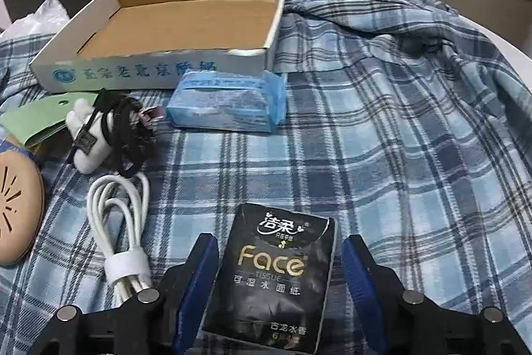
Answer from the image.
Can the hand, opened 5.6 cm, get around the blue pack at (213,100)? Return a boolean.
true
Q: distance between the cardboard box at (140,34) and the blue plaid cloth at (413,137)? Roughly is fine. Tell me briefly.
About 29 cm, straight-line.
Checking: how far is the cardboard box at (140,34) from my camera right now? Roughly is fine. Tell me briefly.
About 28 cm from the camera.
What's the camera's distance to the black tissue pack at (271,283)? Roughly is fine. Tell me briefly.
11 cm from the camera.
